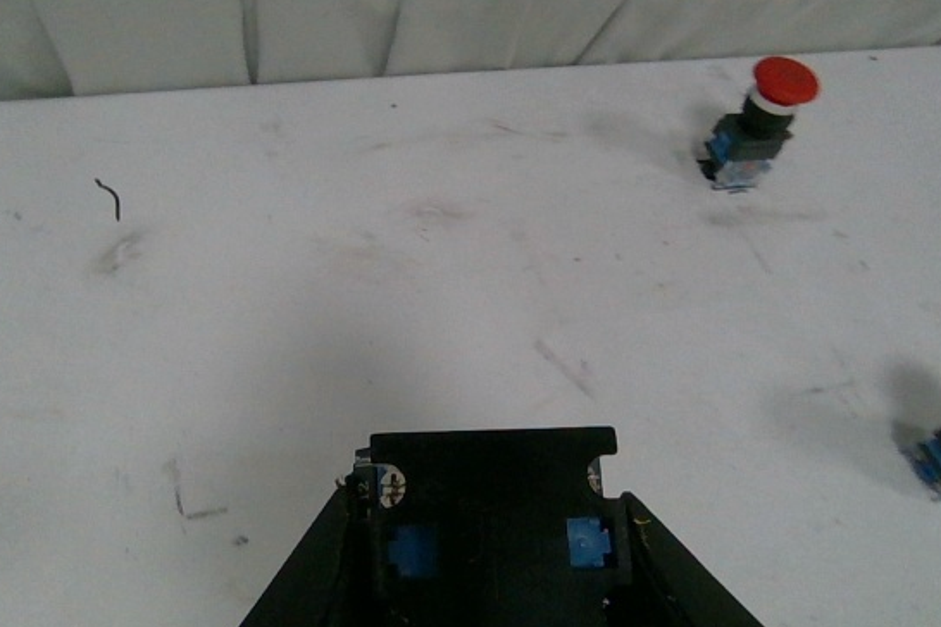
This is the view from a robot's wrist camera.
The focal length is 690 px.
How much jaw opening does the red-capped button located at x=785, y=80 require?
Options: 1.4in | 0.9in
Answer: 1.4in
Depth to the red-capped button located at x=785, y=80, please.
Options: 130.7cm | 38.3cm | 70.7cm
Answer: 38.3cm
